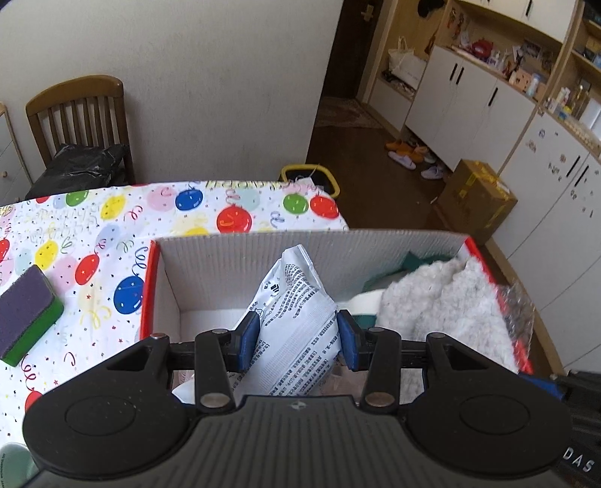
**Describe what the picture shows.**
A black gripper with blue fingertips is at a white printed packet over an open box of mixed items, beside a table covered with a balloon-patterned cloth in a room with white cabinets.

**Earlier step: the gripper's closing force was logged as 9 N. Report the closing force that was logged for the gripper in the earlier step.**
The logged closing force was 9 N.

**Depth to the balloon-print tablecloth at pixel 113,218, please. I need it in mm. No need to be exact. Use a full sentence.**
The camera is separated from the balloon-print tablecloth at pixel 113,218 by 308 mm.

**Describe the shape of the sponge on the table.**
The sponge is a rectangular block.

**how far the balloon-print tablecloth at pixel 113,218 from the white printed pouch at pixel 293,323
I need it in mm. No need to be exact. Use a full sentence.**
Going straight from the balloon-print tablecloth at pixel 113,218 to the white printed pouch at pixel 293,323 covers 306 mm.

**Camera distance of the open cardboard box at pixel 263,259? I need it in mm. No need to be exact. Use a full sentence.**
Relative to the camera, the open cardboard box at pixel 263,259 sits at a depth of 214 mm.

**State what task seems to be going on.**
Moving a packet at a box

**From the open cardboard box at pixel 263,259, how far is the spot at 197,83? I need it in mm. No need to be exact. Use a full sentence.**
The open cardboard box at pixel 263,259 and the spot at 197,83 sit about 898 mm from each other.

